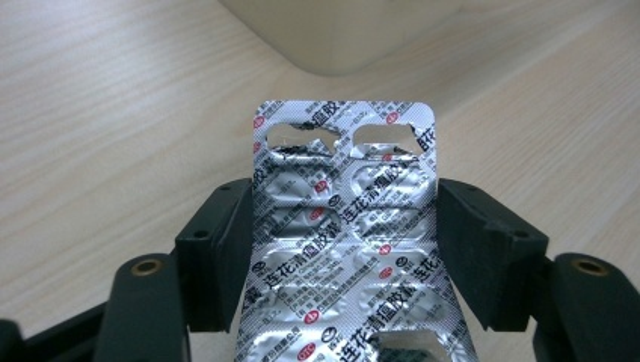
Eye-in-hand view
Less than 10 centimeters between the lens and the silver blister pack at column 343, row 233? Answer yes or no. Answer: yes
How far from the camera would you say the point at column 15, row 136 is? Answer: The depth is 15.1 centimeters.
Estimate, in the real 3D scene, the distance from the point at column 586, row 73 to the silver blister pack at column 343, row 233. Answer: Roughly 20.8 centimeters in a straight line.
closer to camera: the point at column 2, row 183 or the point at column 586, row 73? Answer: The point at column 2, row 183 is in front.
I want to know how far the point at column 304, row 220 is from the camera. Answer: 8.7 centimeters, roughly.
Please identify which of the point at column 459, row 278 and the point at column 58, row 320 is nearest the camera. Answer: The point at column 459, row 278 is nearer the lens.
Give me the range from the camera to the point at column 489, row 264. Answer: Looks like 7.1 centimeters.
